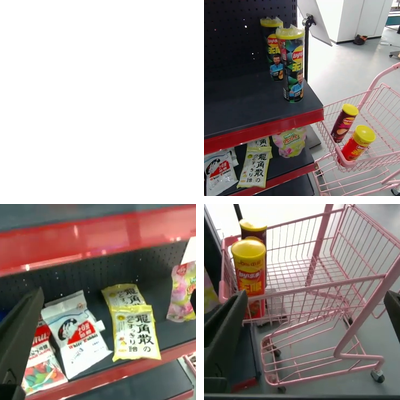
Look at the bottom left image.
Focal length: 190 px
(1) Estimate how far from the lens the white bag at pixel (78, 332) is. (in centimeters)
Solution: The depth is 54.9 cm.
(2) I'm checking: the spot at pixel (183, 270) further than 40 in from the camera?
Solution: No.
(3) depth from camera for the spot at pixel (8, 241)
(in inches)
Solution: Approximately 7.6 in.
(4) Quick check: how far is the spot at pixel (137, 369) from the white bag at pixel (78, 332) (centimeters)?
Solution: Close to 19.7 cm.
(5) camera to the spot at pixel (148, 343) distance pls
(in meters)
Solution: It's about 0.539 m away.
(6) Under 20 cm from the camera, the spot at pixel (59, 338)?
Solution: No.
